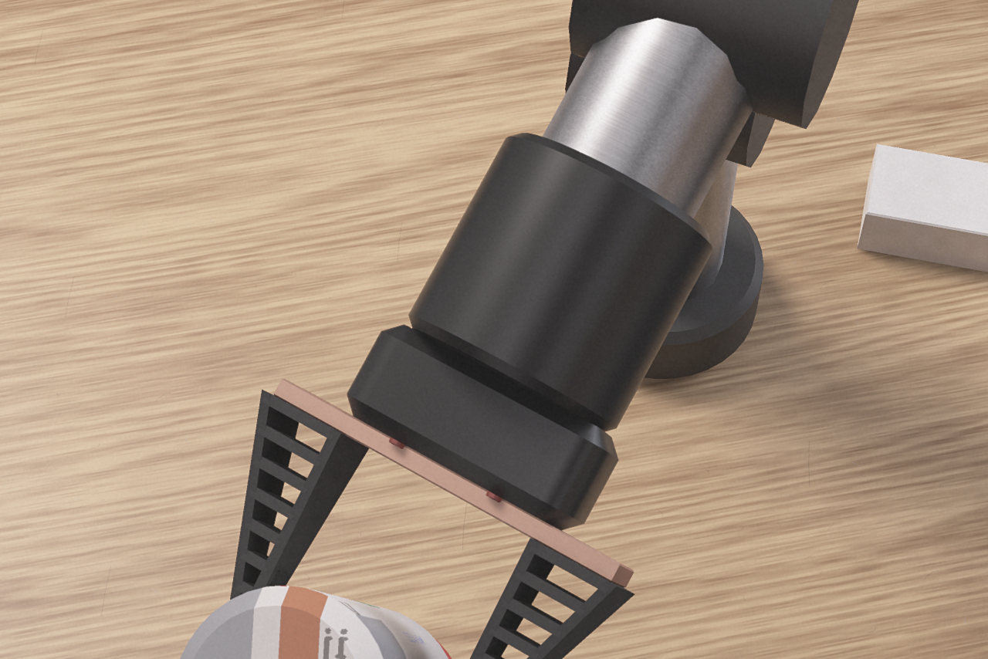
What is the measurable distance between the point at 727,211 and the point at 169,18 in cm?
32.3

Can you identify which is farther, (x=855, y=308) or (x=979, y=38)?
(x=979, y=38)

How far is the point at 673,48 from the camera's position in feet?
2.097

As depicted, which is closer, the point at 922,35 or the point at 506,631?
the point at 506,631

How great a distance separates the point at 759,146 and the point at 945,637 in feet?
0.713

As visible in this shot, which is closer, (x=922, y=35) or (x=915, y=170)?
(x=915, y=170)

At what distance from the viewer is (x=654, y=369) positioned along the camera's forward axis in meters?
0.958

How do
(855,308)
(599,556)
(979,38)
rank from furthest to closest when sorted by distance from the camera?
1. (979,38)
2. (855,308)
3. (599,556)

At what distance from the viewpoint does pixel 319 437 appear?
95.1cm

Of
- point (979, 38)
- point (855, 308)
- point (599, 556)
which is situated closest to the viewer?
point (599, 556)

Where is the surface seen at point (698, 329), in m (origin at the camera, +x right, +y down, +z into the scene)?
(0.088, 0.000, 0.943)

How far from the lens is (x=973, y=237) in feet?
3.225

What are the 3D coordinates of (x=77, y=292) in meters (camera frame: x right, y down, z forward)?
(-0.188, -0.017, 0.993)

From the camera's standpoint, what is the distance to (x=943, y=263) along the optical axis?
1.003m

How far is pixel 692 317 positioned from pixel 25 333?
0.296 m

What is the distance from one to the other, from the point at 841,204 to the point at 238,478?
309 mm

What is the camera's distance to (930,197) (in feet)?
3.252

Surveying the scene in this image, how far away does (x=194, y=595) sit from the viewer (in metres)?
0.909

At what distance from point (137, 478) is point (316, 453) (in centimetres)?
30.3

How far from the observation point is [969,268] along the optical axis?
3.287 ft

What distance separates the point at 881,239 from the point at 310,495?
1.394 feet

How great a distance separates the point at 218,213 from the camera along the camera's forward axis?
3.341 ft

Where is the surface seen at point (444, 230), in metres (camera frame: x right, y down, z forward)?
(-0.023, -0.046, 1.014)
